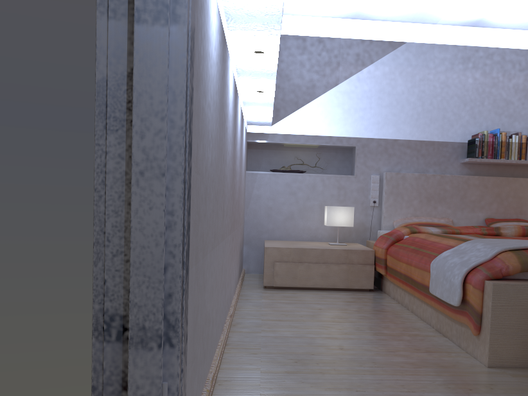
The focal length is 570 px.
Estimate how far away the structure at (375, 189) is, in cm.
535.2
